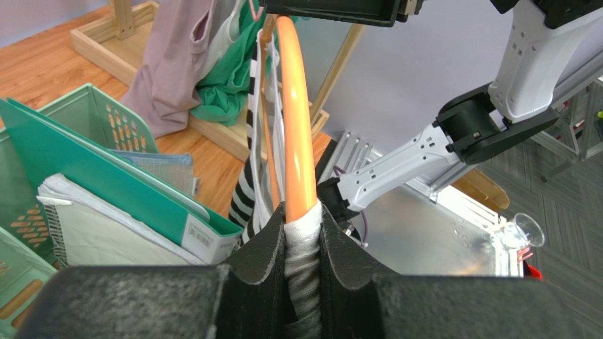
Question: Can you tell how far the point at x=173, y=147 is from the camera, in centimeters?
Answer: 65.4 cm.

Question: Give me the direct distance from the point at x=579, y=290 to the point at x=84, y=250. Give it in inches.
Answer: 107.7 in.

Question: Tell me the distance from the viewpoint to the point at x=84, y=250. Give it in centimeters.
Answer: 36.6 cm.

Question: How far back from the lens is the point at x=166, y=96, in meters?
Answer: 0.586 m.

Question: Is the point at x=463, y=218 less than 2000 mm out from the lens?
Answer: Yes.

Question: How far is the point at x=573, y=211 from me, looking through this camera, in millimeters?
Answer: 2487 mm.

